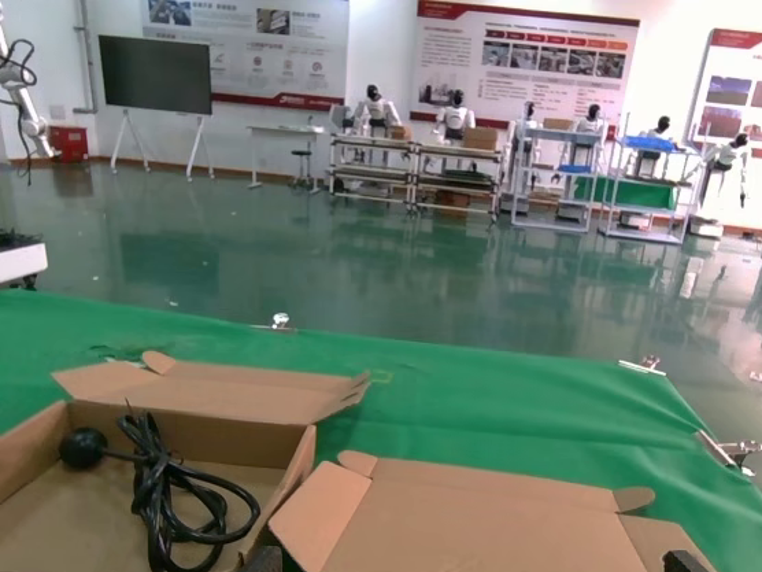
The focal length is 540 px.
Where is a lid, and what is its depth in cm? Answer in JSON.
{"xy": [206, 390], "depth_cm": 63.8}
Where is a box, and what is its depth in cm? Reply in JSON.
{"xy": [239, 425], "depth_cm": 51.3}
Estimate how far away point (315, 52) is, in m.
6.649
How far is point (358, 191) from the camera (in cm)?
713.8
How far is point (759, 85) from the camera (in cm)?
617.1
